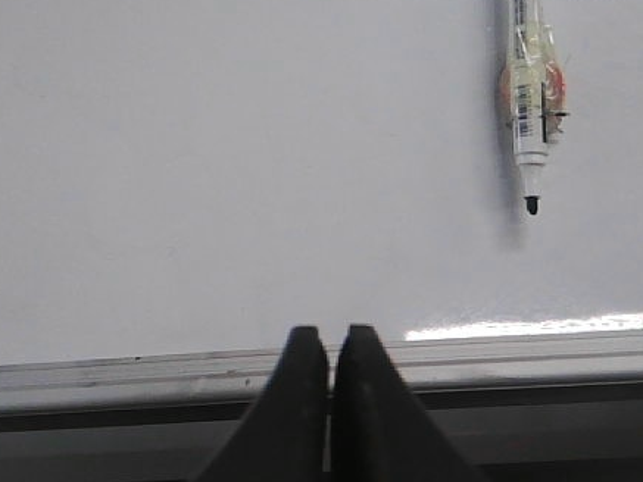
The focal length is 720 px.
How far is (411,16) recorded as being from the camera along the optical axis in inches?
13.68

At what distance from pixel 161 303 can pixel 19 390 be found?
0.068 meters

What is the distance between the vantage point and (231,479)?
0.074 meters

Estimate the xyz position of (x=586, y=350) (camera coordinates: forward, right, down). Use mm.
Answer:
(317, 114, 47)

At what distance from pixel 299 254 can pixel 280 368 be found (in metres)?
0.233

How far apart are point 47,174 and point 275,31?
0.127m

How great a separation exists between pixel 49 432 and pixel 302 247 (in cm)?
13.6

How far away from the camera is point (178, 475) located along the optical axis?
0.355 meters

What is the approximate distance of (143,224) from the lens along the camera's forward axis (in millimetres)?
333

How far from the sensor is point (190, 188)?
33.6 cm

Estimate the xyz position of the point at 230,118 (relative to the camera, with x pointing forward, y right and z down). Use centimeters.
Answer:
(34.1, -4.3, -5.8)

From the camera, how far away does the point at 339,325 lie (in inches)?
12.73

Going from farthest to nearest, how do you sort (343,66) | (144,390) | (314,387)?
(343,66) → (144,390) → (314,387)

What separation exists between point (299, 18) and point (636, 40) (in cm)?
16.3

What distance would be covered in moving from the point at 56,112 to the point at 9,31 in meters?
0.050

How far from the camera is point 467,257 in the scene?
0.327 m

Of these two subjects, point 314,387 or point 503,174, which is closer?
point 314,387

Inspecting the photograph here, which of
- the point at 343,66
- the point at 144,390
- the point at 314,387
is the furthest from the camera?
the point at 343,66

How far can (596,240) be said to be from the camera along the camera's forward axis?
326 mm

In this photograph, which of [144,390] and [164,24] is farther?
[164,24]

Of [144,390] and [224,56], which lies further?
[224,56]

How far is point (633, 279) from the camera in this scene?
1.059ft

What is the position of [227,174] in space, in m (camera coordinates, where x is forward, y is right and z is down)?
(0.336, -0.044, -0.031)
